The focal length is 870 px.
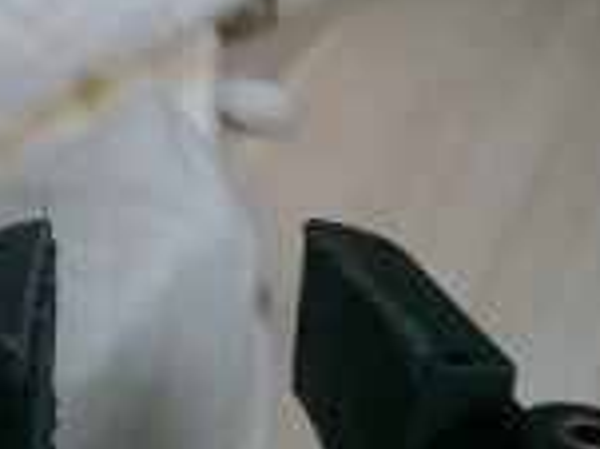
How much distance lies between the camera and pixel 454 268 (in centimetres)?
18.9

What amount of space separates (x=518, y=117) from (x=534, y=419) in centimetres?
15.1

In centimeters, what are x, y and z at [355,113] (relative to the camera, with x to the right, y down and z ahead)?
(1.1, -2.5, 20.3)

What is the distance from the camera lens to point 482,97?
0.218 m

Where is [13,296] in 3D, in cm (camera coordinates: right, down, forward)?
(-2.8, 0.7, 8.1)

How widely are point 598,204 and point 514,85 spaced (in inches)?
1.37

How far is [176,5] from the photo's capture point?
178 millimetres

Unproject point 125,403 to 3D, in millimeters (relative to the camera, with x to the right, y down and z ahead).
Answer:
(-28, 29, 135)

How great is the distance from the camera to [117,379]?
13.5 cm

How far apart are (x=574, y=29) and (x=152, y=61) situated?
11.8cm

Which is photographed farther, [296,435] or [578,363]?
[578,363]

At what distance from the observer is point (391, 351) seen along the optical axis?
8.0 cm

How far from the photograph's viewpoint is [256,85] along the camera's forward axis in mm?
198

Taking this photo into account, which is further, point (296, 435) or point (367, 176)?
point (367, 176)

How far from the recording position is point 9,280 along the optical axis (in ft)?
0.275

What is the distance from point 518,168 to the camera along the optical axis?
8.22 inches

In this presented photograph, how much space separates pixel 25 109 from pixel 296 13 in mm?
81

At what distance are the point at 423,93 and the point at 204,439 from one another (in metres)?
0.106

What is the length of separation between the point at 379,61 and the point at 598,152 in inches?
2.12

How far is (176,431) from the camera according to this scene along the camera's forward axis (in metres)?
0.140
